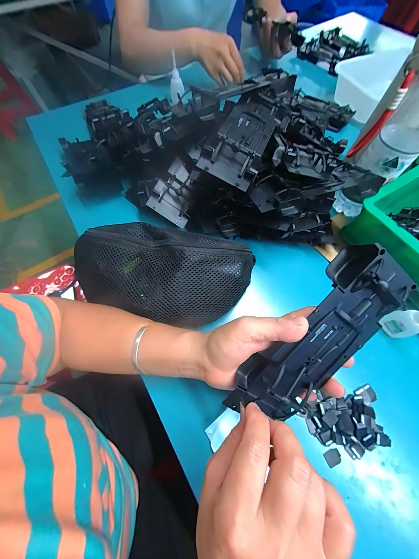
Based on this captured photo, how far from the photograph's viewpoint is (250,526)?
0.356ft

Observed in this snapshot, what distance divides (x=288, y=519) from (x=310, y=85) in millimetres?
931

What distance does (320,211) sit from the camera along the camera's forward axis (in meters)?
0.31

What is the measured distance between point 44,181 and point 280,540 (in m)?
2.03

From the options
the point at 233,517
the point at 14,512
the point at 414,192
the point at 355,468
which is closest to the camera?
the point at 233,517

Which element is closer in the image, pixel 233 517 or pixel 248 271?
pixel 233 517

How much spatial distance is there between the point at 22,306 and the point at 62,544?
0.20m

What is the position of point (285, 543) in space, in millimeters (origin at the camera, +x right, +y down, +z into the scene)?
(41, 142, 106)

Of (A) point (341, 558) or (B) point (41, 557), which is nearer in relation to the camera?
(A) point (341, 558)

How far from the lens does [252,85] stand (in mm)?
298

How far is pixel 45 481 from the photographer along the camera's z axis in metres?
0.17

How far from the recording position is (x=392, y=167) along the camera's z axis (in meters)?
0.28

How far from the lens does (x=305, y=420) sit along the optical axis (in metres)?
0.24

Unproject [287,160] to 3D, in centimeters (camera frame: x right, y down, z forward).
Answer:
(10.5, -16.1, 26.5)

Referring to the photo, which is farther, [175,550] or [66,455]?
[175,550]

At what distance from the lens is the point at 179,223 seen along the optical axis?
1.128 ft

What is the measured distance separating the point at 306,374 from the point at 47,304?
0.29 meters

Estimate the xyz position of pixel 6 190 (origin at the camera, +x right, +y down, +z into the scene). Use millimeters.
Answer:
(-1481, -652, 1435)

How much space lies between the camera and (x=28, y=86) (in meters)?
1.48

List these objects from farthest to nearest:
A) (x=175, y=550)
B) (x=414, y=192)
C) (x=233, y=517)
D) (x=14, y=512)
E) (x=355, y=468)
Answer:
(x=414, y=192), (x=175, y=550), (x=355, y=468), (x=14, y=512), (x=233, y=517)

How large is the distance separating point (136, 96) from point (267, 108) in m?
0.49

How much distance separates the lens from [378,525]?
8.19 inches

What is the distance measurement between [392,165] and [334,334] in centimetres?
28.1
